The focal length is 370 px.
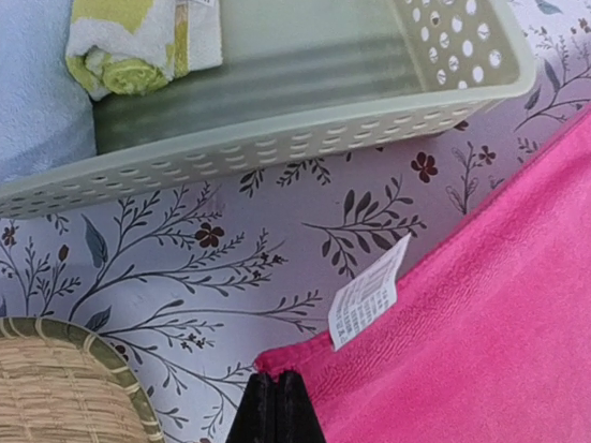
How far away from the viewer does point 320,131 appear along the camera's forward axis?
0.144m

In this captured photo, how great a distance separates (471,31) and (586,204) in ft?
0.509

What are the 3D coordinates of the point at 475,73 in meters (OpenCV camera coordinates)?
(0.088, -0.070, 0.152)

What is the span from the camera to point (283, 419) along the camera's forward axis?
7.4 centimetres

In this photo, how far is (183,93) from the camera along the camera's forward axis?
198 mm

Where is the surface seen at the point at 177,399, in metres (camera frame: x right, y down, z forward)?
(-0.065, 0.101, 0.181)

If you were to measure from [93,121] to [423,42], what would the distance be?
0.205 meters

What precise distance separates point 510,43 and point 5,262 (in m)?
0.303

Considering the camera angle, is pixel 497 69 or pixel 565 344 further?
pixel 565 344

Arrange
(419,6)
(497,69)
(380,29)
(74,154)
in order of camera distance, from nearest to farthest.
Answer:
(497,69) < (74,154) < (419,6) < (380,29)

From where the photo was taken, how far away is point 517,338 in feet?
0.620

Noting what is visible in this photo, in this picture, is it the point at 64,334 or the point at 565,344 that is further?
the point at 565,344

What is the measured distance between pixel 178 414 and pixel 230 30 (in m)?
0.231

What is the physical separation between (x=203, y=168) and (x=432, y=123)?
0.366 feet

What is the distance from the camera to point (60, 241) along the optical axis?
188 millimetres

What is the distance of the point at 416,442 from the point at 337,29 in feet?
0.838

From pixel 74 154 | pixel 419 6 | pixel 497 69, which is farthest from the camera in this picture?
pixel 419 6

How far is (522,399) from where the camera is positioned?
187 millimetres

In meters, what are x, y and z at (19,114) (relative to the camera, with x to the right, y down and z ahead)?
(-0.129, -0.049, 0.133)

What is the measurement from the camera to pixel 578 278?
0.638 feet

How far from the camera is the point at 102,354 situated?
0.488ft

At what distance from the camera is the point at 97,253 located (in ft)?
0.619

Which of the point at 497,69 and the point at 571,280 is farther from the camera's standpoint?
the point at 571,280
